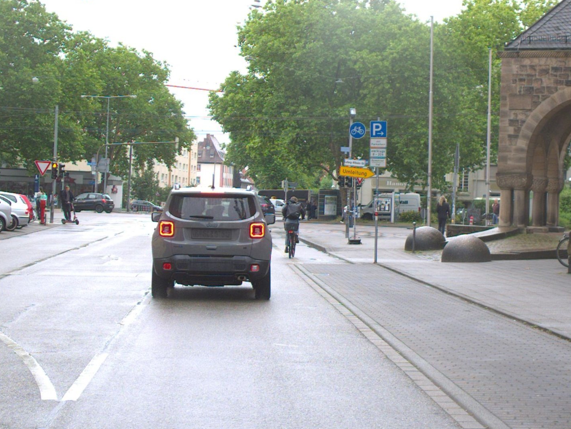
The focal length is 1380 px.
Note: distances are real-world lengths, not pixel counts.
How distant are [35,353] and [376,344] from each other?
3.59 m

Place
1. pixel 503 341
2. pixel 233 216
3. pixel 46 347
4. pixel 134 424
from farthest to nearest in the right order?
pixel 233 216 > pixel 503 341 > pixel 46 347 > pixel 134 424

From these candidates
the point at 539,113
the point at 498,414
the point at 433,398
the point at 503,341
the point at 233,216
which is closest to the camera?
the point at 498,414

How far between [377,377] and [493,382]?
999mm

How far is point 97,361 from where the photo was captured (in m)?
12.4

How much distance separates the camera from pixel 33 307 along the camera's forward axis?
712 inches

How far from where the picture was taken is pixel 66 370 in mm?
11820

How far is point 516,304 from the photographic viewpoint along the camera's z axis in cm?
1994

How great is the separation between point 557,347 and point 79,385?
5.86 m

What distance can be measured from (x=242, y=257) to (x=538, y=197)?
30.0 meters

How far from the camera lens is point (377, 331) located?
15784 mm

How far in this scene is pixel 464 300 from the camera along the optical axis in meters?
21.5

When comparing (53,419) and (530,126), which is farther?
(530,126)

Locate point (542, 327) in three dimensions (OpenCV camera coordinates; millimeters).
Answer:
(3141, 1377, 16911)

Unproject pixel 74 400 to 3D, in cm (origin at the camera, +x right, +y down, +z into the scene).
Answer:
(-155, 136, 1008)

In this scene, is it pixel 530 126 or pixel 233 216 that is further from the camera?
pixel 530 126

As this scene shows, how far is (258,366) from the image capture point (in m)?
12.4

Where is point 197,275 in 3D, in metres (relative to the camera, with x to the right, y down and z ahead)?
(-1.26, 0.86, 19.74)

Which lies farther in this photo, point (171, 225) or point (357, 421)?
point (171, 225)

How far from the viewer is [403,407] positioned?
10.1 meters

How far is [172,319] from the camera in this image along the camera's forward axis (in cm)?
1682

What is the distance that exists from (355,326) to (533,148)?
106 feet

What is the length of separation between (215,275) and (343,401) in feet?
31.0
